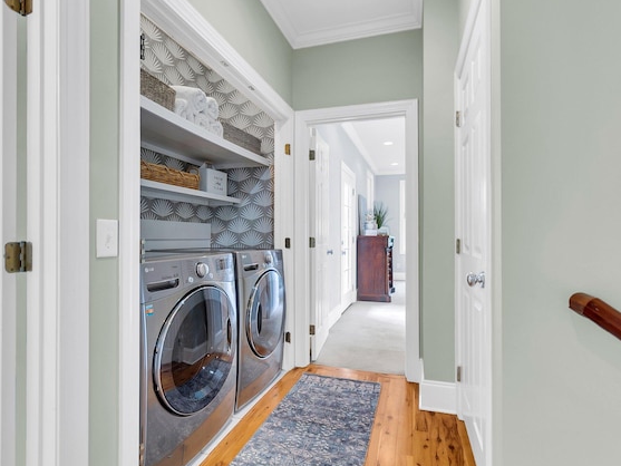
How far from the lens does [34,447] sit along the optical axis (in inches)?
37.6

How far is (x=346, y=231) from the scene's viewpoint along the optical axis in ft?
17.3

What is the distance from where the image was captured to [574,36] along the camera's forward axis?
3.31 ft

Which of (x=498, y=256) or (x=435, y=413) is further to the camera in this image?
(x=435, y=413)

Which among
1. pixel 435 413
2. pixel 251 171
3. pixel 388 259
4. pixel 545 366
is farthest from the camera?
pixel 388 259

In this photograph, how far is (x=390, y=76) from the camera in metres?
2.68

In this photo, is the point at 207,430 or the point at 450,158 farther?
the point at 450,158

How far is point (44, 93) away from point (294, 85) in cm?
220

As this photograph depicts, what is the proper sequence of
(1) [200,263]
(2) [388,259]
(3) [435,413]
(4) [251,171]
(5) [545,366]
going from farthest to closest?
(2) [388,259] → (4) [251,171] → (3) [435,413] → (1) [200,263] → (5) [545,366]

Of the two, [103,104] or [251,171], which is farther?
[251,171]

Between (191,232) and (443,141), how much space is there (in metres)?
1.85

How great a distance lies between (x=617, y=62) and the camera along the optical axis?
3.26 feet

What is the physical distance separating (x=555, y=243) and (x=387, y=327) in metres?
3.40

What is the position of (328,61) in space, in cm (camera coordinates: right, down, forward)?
(14, -138, 284)

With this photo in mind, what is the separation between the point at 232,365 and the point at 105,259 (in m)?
1.09

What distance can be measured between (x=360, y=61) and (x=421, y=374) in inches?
92.7

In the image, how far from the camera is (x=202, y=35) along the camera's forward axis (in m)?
1.70

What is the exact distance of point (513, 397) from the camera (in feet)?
3.38

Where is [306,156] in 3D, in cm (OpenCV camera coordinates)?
(-4, -62, 283)

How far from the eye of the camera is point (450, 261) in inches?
88.1

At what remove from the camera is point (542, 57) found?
1021mm

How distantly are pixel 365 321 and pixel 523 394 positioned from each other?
3.54m

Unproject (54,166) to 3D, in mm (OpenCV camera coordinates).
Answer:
(-699, -181, 953)
